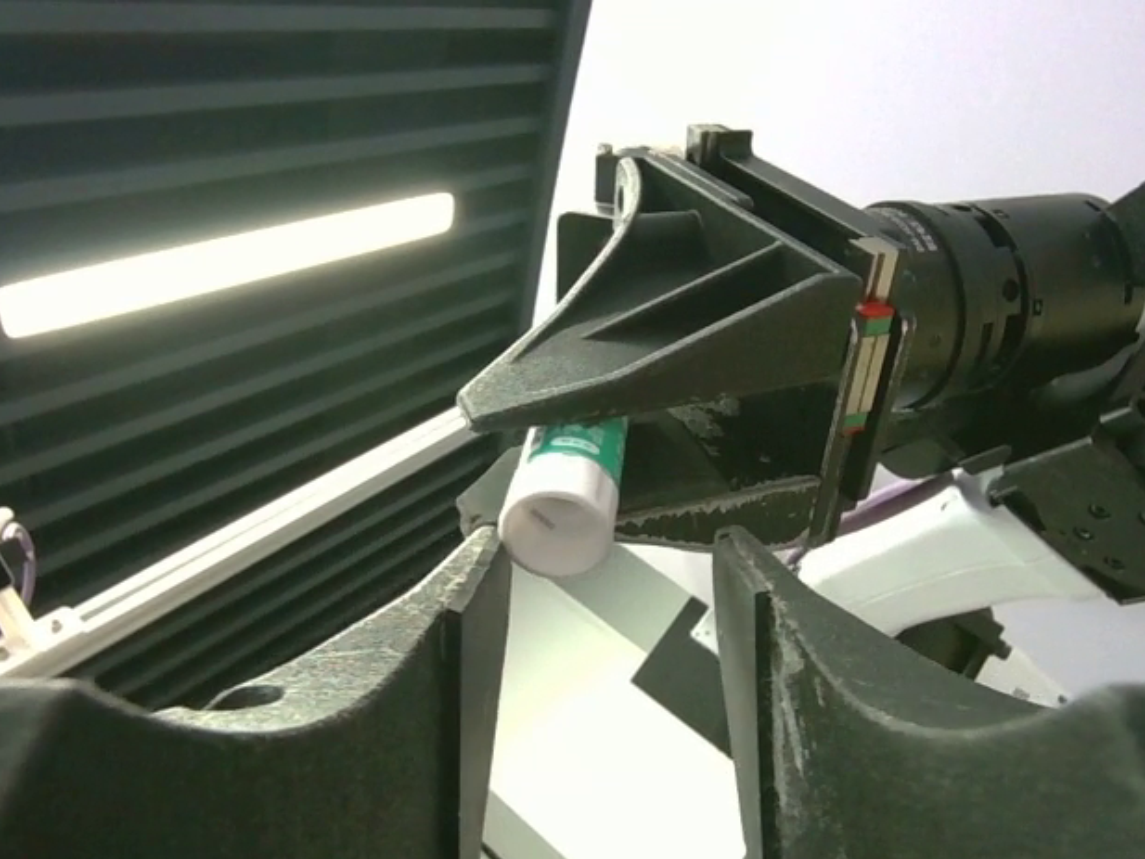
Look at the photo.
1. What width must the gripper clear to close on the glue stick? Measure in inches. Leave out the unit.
0.7
